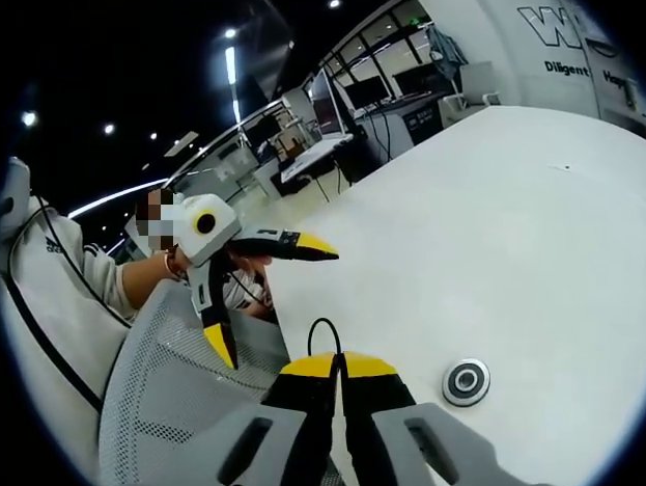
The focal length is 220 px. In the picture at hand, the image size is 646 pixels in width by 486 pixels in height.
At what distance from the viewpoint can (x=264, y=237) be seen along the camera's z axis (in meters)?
0.250

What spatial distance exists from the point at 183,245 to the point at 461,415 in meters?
0.309

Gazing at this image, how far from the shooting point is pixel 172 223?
200 millimetres

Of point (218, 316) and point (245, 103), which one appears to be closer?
point (218, 316)

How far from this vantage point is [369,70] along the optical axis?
3.214 m

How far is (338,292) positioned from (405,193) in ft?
0.826

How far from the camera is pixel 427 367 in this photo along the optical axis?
164mm

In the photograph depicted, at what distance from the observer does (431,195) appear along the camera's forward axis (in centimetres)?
36.9

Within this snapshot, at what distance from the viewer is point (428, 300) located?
0.220 meters

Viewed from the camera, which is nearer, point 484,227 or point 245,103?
point 484,227

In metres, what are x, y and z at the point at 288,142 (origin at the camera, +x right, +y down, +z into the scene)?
(-0.741, -2.135, 4.329)

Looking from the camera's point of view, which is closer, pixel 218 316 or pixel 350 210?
pixel 218 316

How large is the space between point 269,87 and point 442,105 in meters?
1.810

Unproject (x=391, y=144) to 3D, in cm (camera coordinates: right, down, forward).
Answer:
(68.0, -99.5, 199.4)

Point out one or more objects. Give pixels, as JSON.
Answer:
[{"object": "ring", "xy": [325, 331]}]

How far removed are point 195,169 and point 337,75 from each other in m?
4.086

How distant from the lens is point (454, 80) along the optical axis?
148.9cm

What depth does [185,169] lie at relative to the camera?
4.654m
